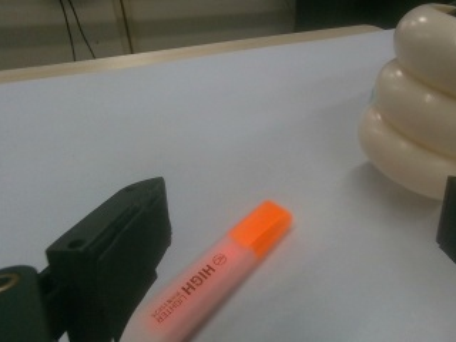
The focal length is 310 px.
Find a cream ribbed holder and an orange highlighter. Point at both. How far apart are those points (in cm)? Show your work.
Cream ribbed holder: at (455, 121), depth ≈ 16.5 cm
Orange highlighter: at (221, 274), depth ≈ 16.5 cm
Difference across the image ≈ 14.9 cm
Depth difference = 16.5 − 16.5 = 0.0 cm
Total distance = √(difference across the image² + depth difference²) = √(14.9² + 0.0²) = 14.9 cm
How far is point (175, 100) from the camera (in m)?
0.33
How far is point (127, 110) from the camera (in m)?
0.31
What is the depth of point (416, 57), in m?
0.17
